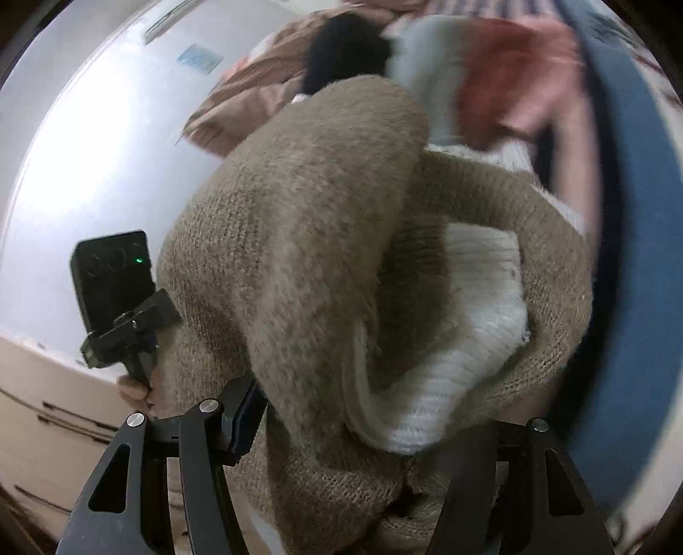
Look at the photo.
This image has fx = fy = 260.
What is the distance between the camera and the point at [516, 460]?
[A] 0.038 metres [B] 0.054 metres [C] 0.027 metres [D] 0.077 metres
[B] 0.054 metres

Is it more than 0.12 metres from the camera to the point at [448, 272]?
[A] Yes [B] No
[B] No

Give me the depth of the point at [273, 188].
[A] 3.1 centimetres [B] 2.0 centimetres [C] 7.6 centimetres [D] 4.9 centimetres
[C] 7.6 centimetres

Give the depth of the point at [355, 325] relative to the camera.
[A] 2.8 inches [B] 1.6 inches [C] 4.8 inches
[A] 2.8 inches

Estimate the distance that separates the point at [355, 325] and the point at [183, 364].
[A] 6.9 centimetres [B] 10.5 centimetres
[B] 10.5 centimetres

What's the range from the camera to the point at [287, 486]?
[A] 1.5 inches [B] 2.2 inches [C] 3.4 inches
[C] 3.4 inches

